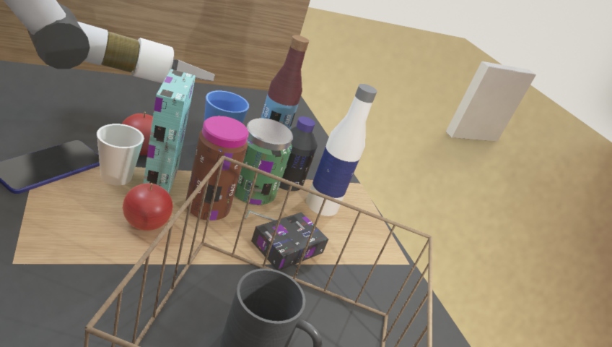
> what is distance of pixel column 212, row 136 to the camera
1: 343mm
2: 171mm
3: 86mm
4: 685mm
4
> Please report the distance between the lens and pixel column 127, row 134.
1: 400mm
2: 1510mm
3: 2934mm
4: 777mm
4
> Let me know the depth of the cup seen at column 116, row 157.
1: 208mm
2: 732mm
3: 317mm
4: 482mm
2
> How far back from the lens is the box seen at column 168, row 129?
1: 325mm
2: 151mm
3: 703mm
3
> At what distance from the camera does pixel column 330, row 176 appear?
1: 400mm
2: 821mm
2
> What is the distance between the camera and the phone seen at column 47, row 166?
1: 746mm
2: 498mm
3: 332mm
1
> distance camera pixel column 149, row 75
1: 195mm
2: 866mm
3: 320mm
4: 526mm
2
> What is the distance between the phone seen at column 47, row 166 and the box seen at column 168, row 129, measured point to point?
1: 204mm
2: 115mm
1
